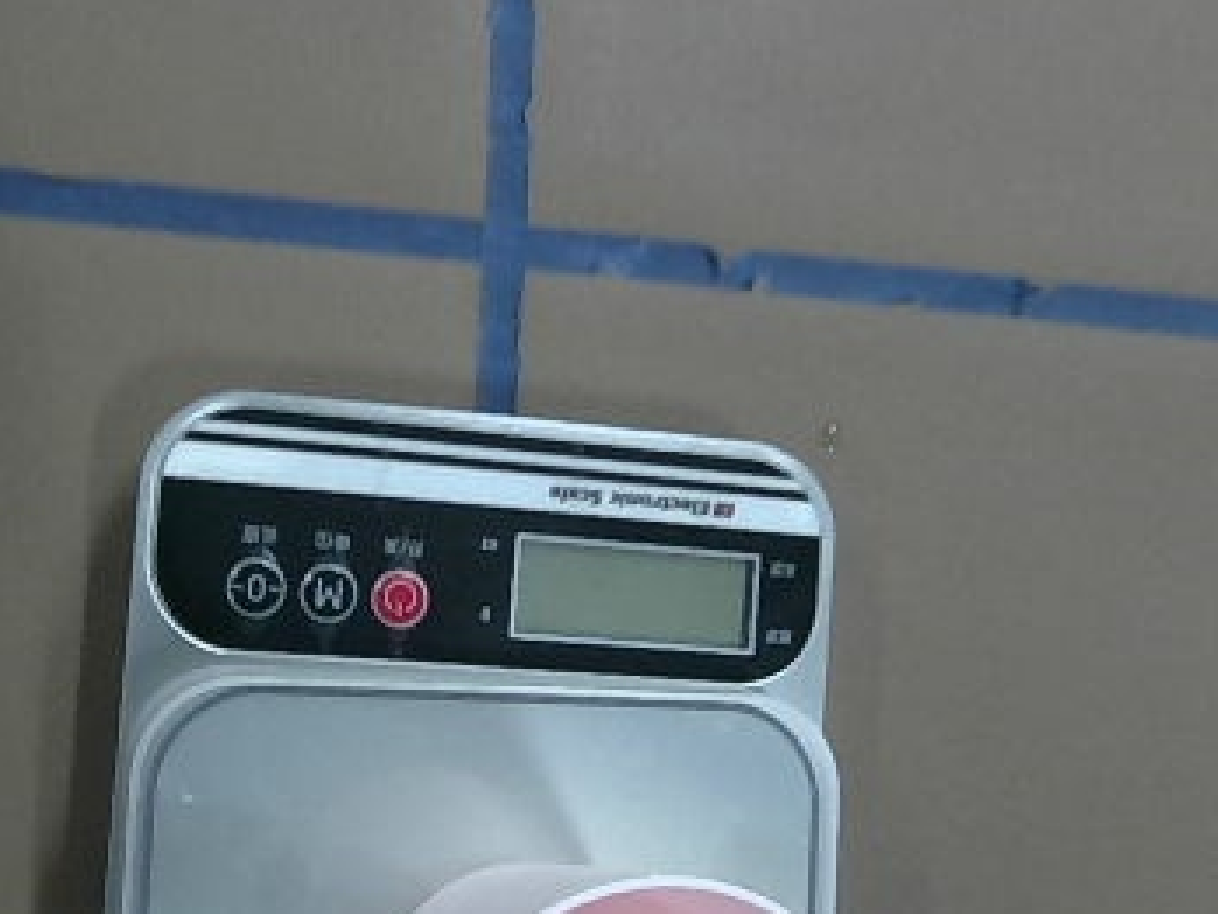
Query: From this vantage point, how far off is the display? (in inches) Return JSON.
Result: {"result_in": 13}
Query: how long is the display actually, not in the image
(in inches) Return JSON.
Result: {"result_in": 2}
